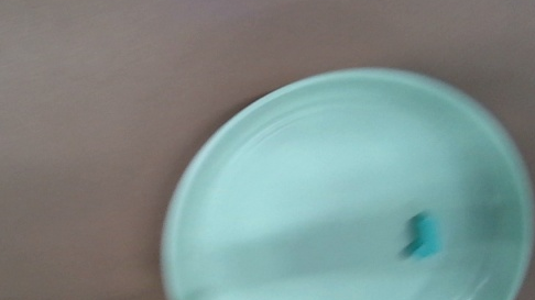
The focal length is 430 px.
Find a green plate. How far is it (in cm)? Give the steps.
Pixel: (225, 273)
Opposite edges: (161, 253), (533, 220)
Size in the image = √((533 - 161)² + (253 - 220)²) = 373 px
Physical size ≈ 19.9 cm
Distance from the camera = focal length · physical size / size in the image = 430 · 19.9 / 373 = 22.9 cm
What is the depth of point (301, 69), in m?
0.224
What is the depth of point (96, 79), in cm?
22.3
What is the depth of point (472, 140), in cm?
22.1
